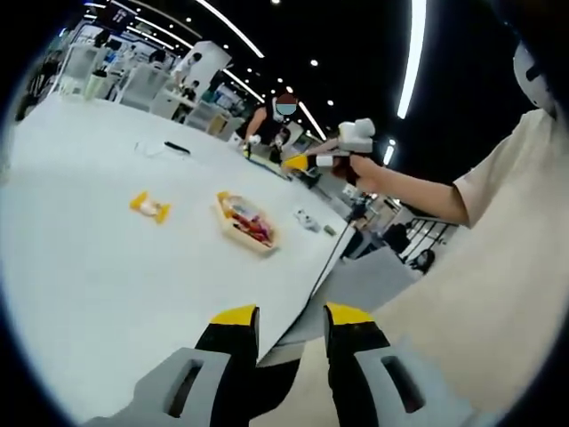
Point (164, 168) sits 17 in from the camera.
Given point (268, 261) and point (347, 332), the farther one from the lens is point (268, 261).
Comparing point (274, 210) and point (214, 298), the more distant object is point (274, 210).
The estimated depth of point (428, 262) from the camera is 70 in.
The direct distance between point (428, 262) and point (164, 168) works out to 101 in.
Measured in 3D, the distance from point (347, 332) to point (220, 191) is 22 in.
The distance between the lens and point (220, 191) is 22 in.
